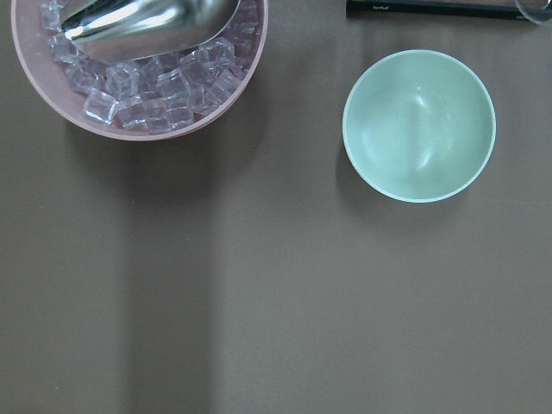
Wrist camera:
Estimate the real-world distance between the surface at x=164, y=196 and the surface at x=279, y=37. Measure in cm. Just the number. 20.0
the surface at x=118, y=384 further than 20 cm from cam Yep.
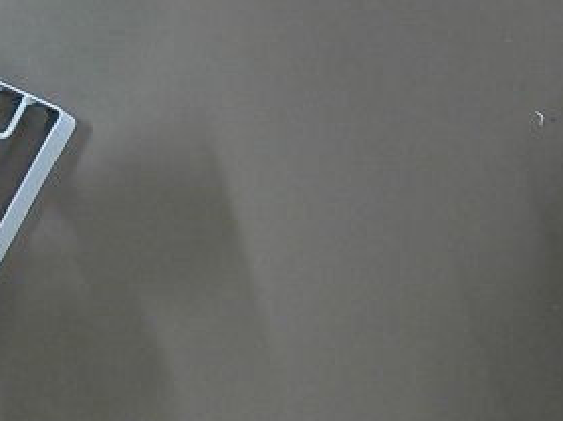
Estimate the real-world distance between the surface at x=376, y=230 and the surface at x=414, y=196. Measure in cm. Just the number. 2.4
the surface at x=315, y=379 further than 60 cm from cam Nope.
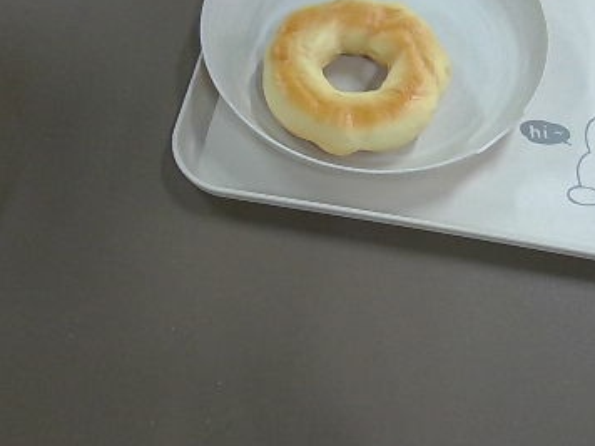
Estimate the real-world distance between the surface at x=465, y=344 and the surface at x=211, y=421. Measure in cm. Just the number. 12.7
the surface at x=592, y=67 further than 85 cm from cam Nope.
